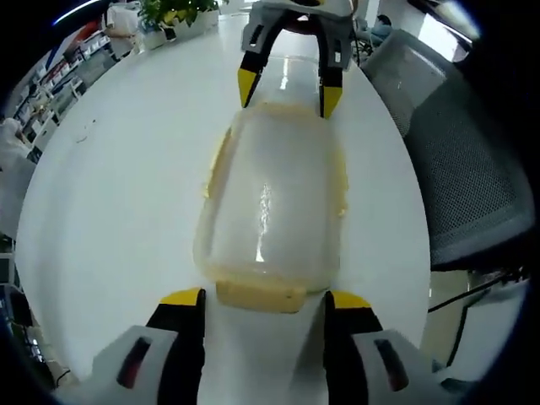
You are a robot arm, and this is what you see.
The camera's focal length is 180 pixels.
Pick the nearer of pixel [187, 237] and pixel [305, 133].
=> I'd say pixel [187, 237].
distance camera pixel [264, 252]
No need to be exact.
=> I'd say 135 millimetres.
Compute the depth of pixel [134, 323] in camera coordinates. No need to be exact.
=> The depth is 106 millimetres.
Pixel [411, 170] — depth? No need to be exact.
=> It's roughly 169 millimetres from the lens.
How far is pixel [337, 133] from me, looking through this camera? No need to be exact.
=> 182 millimetres or so.
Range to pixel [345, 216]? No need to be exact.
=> Close to 146 millimetres.
